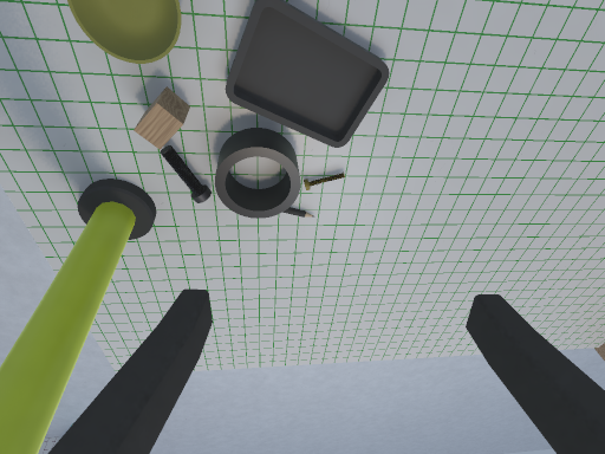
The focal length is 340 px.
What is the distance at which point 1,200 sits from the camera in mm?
1136

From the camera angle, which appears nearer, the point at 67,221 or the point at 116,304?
the point at 67,221

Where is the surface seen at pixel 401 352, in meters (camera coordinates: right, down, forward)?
(0.236, 0.300, 0.801)

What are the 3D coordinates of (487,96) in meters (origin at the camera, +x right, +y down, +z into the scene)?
(0.219, -0.155, 0.398)

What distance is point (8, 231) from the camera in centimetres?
122.2

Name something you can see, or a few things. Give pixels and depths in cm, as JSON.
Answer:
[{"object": "bowl", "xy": [130, 26], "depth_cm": 31.4}, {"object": "tray", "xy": [304, 73], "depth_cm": 35.8}, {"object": "bolt", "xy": [321, 180], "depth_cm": 44.2}, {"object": "block", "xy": [162, 118], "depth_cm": 33.1}]

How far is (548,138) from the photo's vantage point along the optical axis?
1.461 feet

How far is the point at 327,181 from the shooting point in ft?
1.46

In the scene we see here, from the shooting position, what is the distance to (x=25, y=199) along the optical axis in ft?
1.40

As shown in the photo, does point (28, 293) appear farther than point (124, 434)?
Yes

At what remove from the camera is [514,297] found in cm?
69.0

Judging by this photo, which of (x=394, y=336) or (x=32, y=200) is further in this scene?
(x=394, y=336)

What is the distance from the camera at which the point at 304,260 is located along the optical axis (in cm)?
55.5

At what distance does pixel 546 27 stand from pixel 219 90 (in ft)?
1.16

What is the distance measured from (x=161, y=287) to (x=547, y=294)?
2.491 ft

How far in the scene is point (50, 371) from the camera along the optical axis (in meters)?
0.26

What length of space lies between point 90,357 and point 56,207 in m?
1.77

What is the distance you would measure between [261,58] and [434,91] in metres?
0.20
